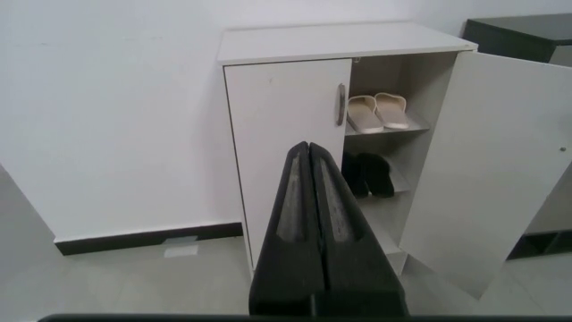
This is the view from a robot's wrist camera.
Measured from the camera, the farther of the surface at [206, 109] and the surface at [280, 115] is the surface at [206, 109].
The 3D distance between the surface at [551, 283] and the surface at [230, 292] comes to 99 cm.
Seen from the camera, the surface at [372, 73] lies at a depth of 79 cm.
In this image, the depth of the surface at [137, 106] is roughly 75 cm.
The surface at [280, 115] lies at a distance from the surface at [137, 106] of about 42 cm.
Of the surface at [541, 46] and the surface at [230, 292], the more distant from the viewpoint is the surface at [230, 292].
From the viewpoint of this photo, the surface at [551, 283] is 90 cm away.
